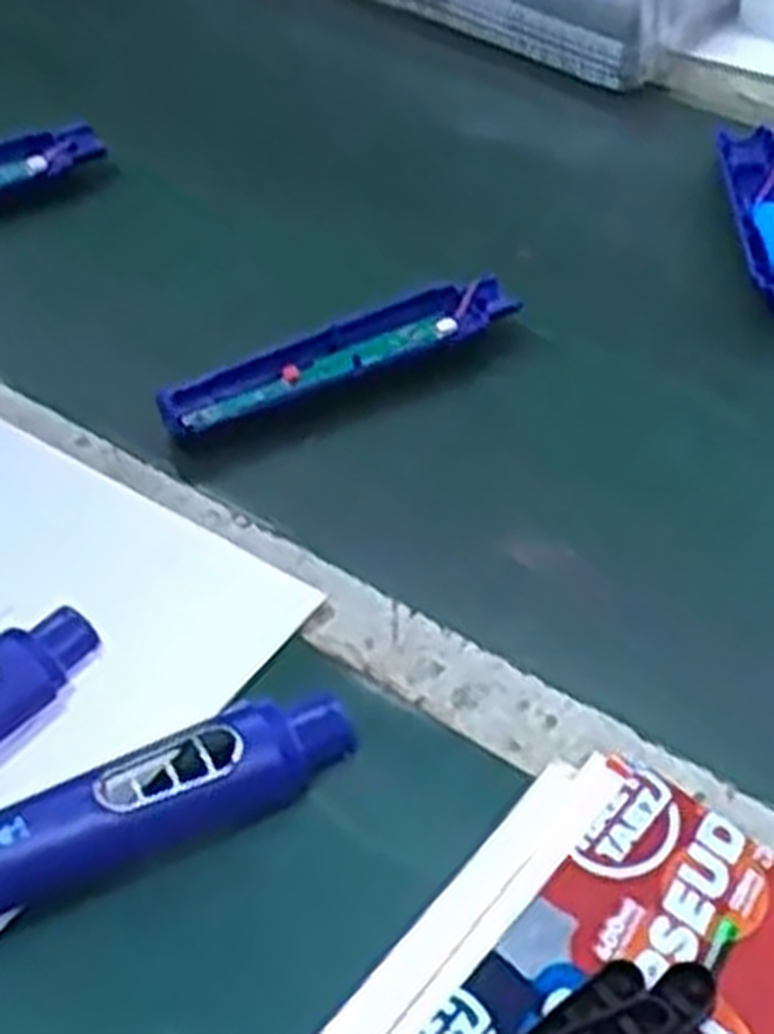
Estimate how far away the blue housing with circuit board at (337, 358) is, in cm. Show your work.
Edge pixels: (163, 421), (505, 293)
True size ≈ 16.9 cm
Size in pixels = √((505 - 163)² + (421 - 293)²) = 365 px
Focal length ≈ 1460 px
Depth = focal length × true size / size in pixels = 1460 × 16.9 / 365 = 67.6 cm
